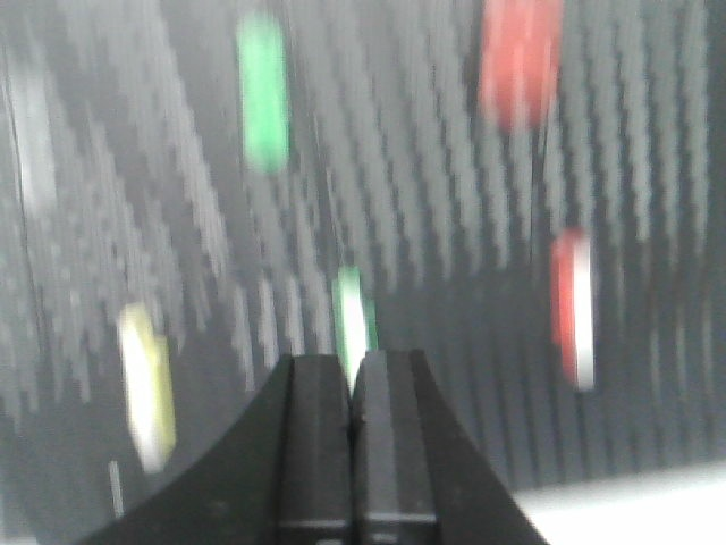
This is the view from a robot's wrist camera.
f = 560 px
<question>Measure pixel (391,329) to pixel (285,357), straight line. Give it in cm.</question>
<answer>roughly 23.0 cm</answer>
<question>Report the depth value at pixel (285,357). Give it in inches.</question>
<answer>Its depth is about 4.2 in.</answer>
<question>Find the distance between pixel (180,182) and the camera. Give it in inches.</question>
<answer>Around 11.9 in.</answer>
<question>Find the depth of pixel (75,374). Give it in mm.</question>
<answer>I'd estimate 337 mm.</answer>
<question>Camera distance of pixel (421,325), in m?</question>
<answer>0.331 m from the camera.</answer>
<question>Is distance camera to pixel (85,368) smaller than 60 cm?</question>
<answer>yes</answer>
